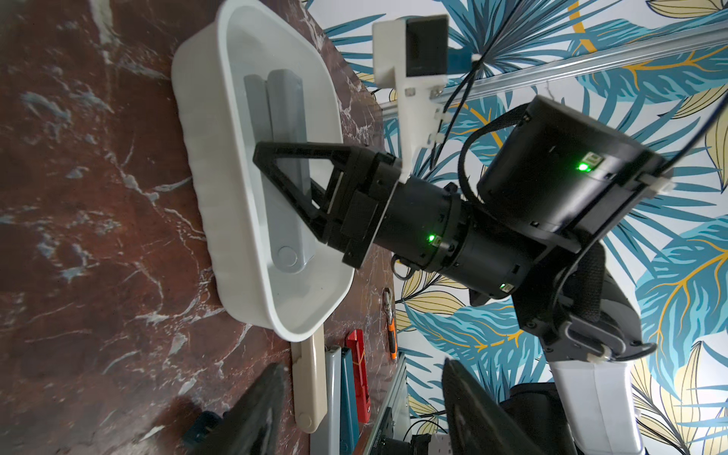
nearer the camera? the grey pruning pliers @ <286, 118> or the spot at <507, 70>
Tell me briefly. Should be the grey pruning pliers @ <286, 118>.
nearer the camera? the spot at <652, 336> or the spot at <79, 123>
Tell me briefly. Should be the spot at <79, 123>.
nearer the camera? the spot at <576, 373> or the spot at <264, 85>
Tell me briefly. Should be the spot at <264, 85>.
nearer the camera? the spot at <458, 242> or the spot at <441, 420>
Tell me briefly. Should be the spot at <458, 242>.
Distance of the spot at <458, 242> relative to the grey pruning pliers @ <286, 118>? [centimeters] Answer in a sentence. It's about 14.6 centimeters.
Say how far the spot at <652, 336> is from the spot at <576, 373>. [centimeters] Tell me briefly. Around 65.6 centimeters.
